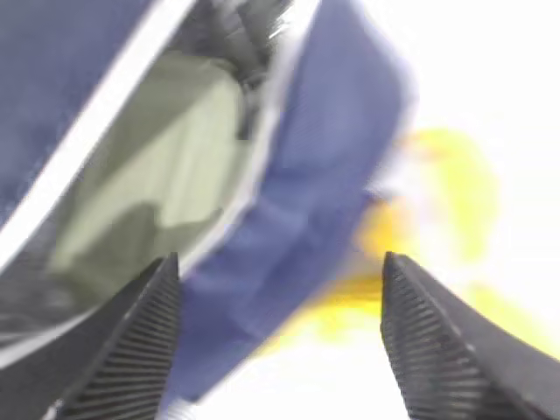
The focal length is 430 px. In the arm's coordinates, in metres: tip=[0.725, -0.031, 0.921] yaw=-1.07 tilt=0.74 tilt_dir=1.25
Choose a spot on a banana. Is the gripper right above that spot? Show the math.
Banana: at (455, 201)
Going straight down, the gripper lands at: (393, 261)
Offset right in the image ≈ 0.031 m
Offset up in the image ≈ 0.029 m
Image right, in the arm's axes = (cos(yaw), sin(yaw)) = (cos(-1.07), sin(-1.07)) = (0.480, -0.877)
Image up, in the arm's axes = (-sin(yaw), cos(yaw)) = (0.877, 0.480)
Move = offset right × image right + offset up × image up = 0.031 × (0.480, -0.877) + 0.029 × (0.877, 0.480) = (0.040, -0.013) m
Goal = tip + move = (0.725, -0.031) + (0.040, -0.013) = (0.765, -0.044) m
Distance to move = √(0.040² + (-0.013)²) = 0.042 m
Lined up (within 0.02 m)? 0.042 ≥ 0.02, so no
